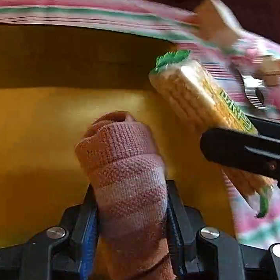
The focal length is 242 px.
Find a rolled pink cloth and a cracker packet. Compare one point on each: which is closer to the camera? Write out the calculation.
Rolled pink cloth: at (127, 194), depth ≈ 9.7 cm
Cracker packet: at (199, 99), depth ≈ 12.7 cm
Compare the depths: 9.7 < 12.7
Closer: rolled pink cloth
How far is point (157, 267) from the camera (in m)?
0.095
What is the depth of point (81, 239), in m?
0.076
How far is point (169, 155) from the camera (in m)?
0.257
